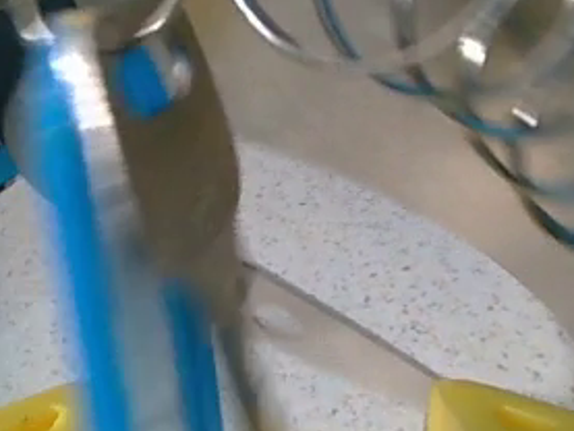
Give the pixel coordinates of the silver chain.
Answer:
[566,50]

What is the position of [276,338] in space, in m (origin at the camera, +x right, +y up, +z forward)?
(-0.006, -0.066, 0.456)

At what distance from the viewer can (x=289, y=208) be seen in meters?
0.517

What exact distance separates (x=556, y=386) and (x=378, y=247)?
0.129 metres

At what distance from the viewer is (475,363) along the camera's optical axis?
399mm

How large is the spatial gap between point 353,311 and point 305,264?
0.049 meters

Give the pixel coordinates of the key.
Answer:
[137,361]

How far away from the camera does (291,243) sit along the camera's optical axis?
497 mm

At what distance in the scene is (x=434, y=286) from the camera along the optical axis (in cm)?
43.6

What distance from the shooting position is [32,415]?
0.276 feet

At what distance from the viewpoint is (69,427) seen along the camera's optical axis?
8.1 cm

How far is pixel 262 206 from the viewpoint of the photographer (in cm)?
52.9

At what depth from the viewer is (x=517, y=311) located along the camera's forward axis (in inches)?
16.03

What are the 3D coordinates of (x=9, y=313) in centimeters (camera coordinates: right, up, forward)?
(-19.3, -6.7, 56.6)

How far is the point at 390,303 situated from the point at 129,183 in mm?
391
